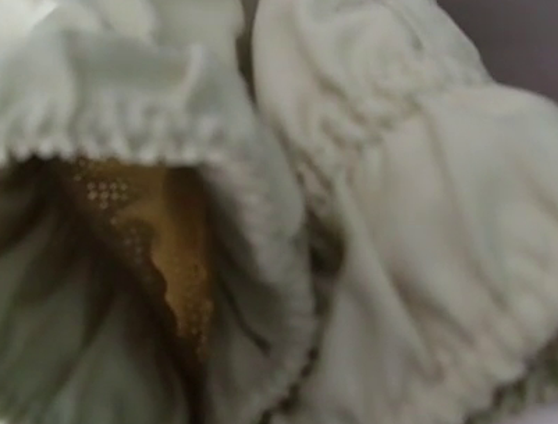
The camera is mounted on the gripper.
Q: Give me the depth of the spot at 397,192. (in centimeters)
A: The distance from the camera to the spot at 397,192 comes out to 6.0 cm.
Q: Give me the depth of the spot at 443,417. (in centimeters)
A: The distance from the camera to the spot at 443,417 comes out to 4.9 cm.
Q: Give me the depth of the spot at 457,14. (in centimeters)
A: The distance from the camera to the spot at 457,14 comes out to 13.2 cm.
